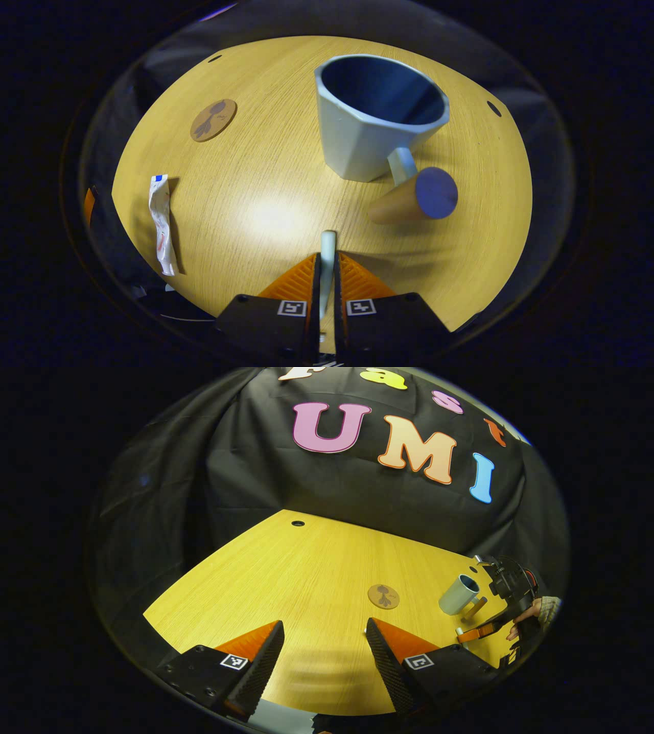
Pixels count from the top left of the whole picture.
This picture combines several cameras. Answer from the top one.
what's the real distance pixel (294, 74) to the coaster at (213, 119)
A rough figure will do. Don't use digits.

Five inches.

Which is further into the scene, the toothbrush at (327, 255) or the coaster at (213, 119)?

The coaster.

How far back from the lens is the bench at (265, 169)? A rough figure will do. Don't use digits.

Six inches.

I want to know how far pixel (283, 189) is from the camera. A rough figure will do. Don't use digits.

Six inches.

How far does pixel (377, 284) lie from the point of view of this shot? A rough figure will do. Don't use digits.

Three inches.

